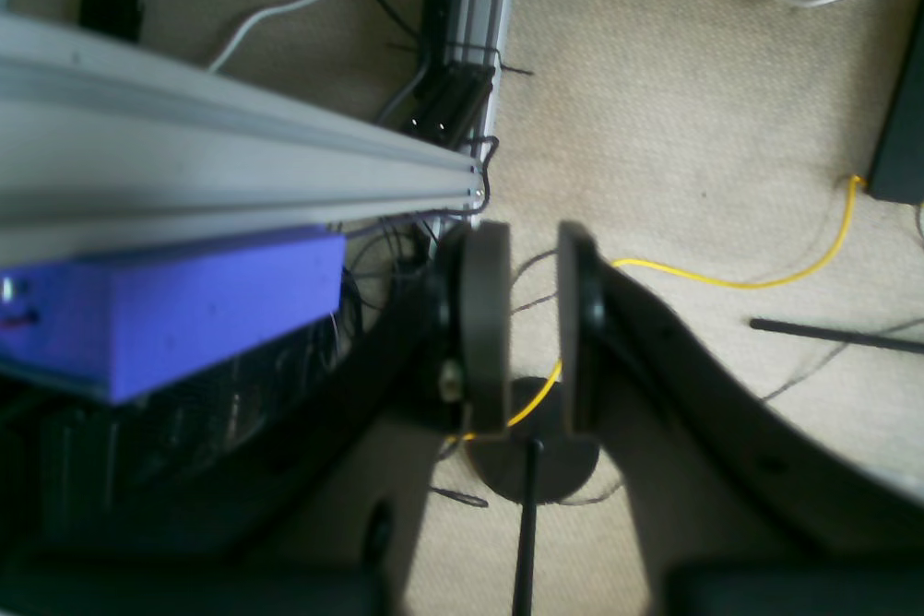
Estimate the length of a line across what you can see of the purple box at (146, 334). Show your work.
Actual span ~ 4.1 cm
Edges: (136, 253), (154, 389)
Apparent span = sqrt((154 - 136)**2 + (389 - 253)**2) = 137 px
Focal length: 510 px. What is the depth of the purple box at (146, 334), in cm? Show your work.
Depth = focal length * actual span / apparent span = 510 * 4.1 / 137 = 15.3 cm
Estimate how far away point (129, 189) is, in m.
0.15
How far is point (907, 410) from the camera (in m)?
0.79
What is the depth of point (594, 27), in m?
0.69
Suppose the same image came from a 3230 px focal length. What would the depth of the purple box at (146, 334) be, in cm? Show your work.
Depth = focal length * actual span / apparent span = 3230 * 4.1 / 137 = 96.7 cm
